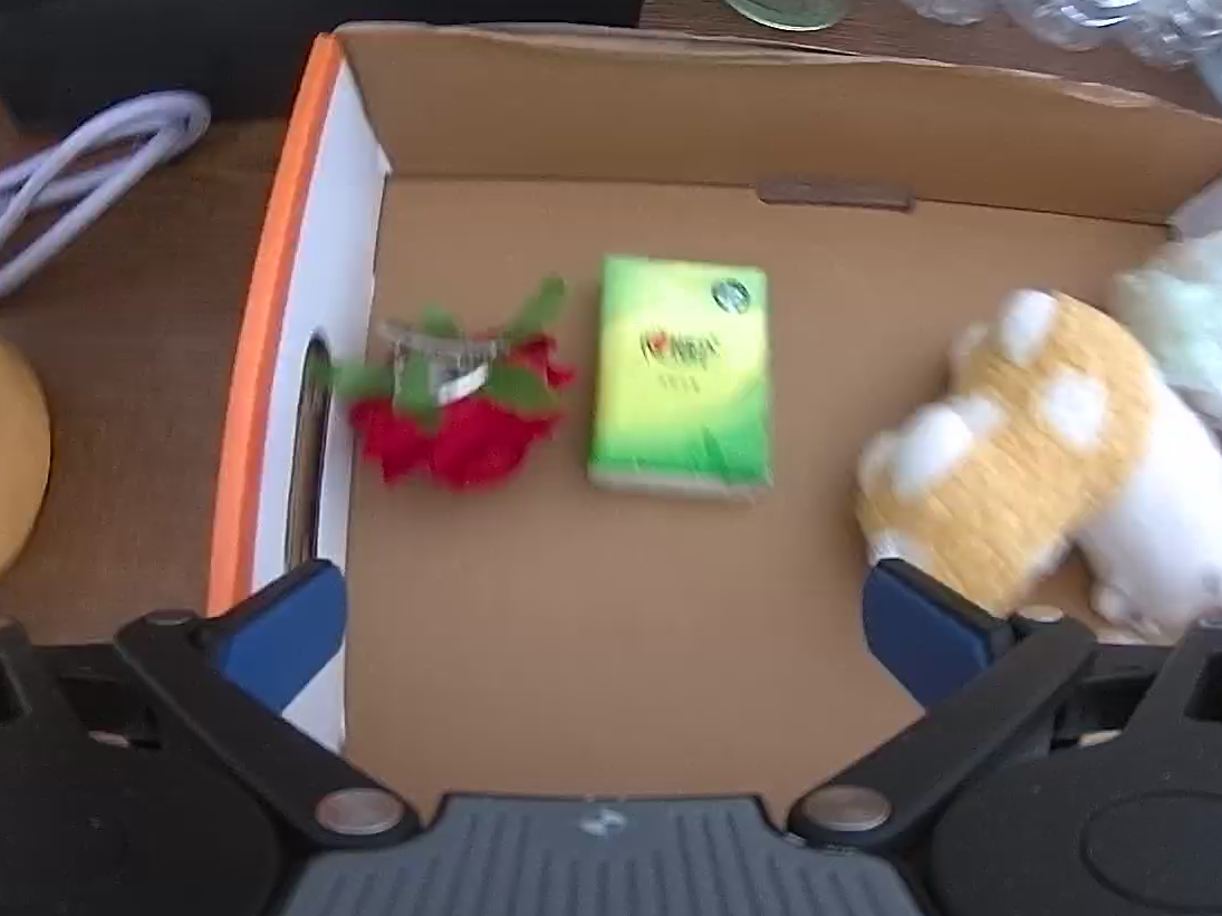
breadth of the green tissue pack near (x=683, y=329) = 2 in
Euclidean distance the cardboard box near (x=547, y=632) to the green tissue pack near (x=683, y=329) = 4 in
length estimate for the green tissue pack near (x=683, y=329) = 3 in
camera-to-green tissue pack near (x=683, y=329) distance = 9 in
